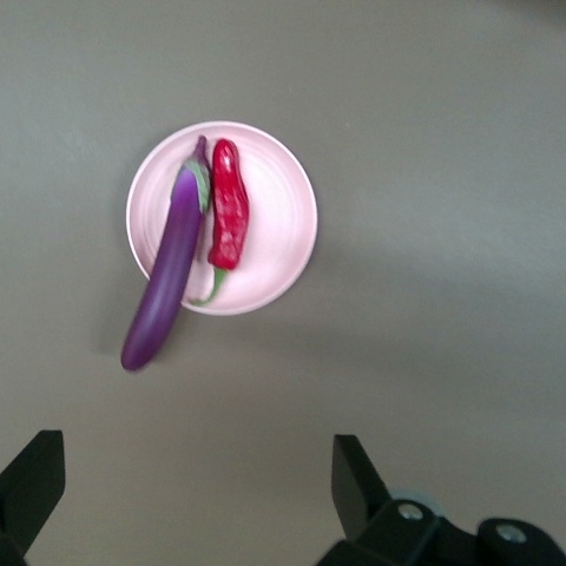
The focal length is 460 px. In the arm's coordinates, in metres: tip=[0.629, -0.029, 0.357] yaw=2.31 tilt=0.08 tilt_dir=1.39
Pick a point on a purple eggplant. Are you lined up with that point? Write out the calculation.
Purple eggplant: pixel (155, 317)
Spot straight below the gripper: (204, 299)
Error right in the image ~ -0.048 m
Error up in the image ~ -0.008 m
Image right, in the arm's axes = (cos(yaw), sin(yaw)) = (cos(2.31), sin(2.31)) = (-0.674, 0.739)
Image up, in the arm's axes = (-sin(yaw), cos(yaw)) = (-0.739, -0.674)
Move = error right * image right + error up * image up = -0.048 * (-0.674, 0.739) + (-0.008) * (-0.739, -0.674) = (0.038, -0.030) m
Goal = tip + move = (0.629, -0.029) + (0.038, -0.030) = (0.667, -0.059) m
Distance to move = sqrt(0.038**2 + (-0.030)**2) = 0.048 m
Lined up (within 0.02 m)? 0.048 >= 0.02, so no
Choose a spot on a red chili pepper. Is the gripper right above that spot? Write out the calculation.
Red chili pepper: pixel (230, 195)
Spot straight below the gripper: (204, 299)
Error right in the image ~ 0.030 m
Error up in the image ~ 0.110 m
Image right, in the arm's axes = (cos(yaw), sin(yaw)) = (cos(2.31), sin(2.31)) = (-0.674, 0.739)
Image up, in the arm's axes = (-sin(yaw), cos(yaw)) = (-0.739, -0.674)
Move = error right * image right + error up * image up = 0.030 * (-0.674, 0.739) + 0.110 * (-0.739, -0.674) = (-0.102, -0.052) m
Goal = tip + move = (0.629, -0.029) + (-0.102, -0.052) = (0.527, -0.081) m
Distance to move = sqrt((-0.102)**2 + (-0.052)**2) = 0.114 m
Lined up (within 0.02 m)? 0.114 >= 0.02, so no
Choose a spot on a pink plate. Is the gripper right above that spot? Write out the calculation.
Pink plate: pixel (280, 241)
Spot straight below the gripper: (204, 299)
Error right in the image ~ 0.086 m
Error up in the image ~ 0.061 m
Image right, in the arm's axes = (cos(yaw), sin(yaw)) = (cos(2.31), sin(2.31)) = (-0.674, 0.739)
Image up, in the arm's axes = (-sin(yaw), cos(yaw)) = (-0.739, -0.674)
Move = error right * image right + error up * image up = 0.086 * (-0.674, 0.739) + 0.061 * (-0.739, -0.674) = (-0.103, 0.022) m
Goal = tip + move = (0.629, -0.029) + (-0.103, 0.022) = (0.526, -0.007) m
Distance to move = sqrt((-0.103)**2 + 0.022**2) = 0.105 m
Lined up (within 0.02 m)? 0.105 >= 0.02, so no
